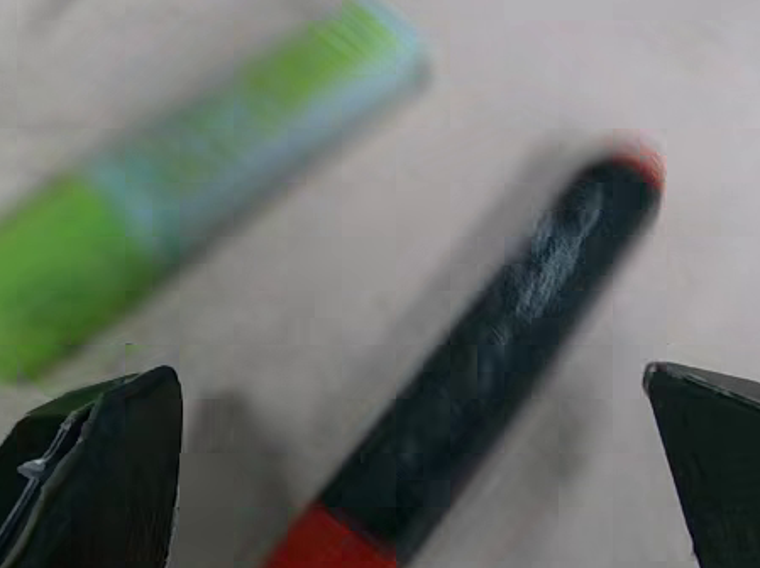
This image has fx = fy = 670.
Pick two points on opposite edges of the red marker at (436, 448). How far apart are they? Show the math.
Real size ≈ 1.8 cm
Endpoints: (387, 411), (471, 474)
Apparent size = √((471 − 387)² + (474 − 411)²) = 105 px
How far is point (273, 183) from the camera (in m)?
0.138
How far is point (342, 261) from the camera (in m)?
0.134
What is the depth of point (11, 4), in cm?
16.1
